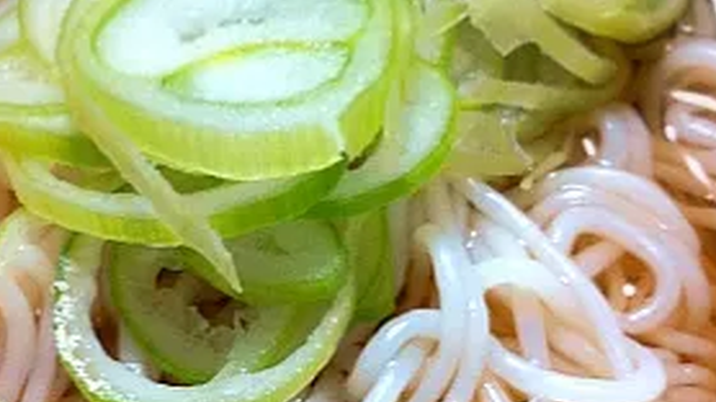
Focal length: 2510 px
The estimated distance from the sliced green onion located at (235, 50) to the spot at pixel (606, 86) is 3.4 centimeters.
The estimated distance from the spot at pixel (508, 292) to the spot at pixel (263, 284) is 2.1 centimeters.
Measured from the camera, the spot at pixel (562, 34) is 19.6 centimeters away.
The range from the camera to the sliced green onion located at (235, 50) is 18.3 centimeters.
The camera sees the spot at pixel (263, 284) at a depth of 18.1 centimeters.
The distance from the camera to the spot at pixel (606, 86) is 20.2 centimeters.
The range from the camera to the spot at pixel (508, 292) is 19.2 centimeters.
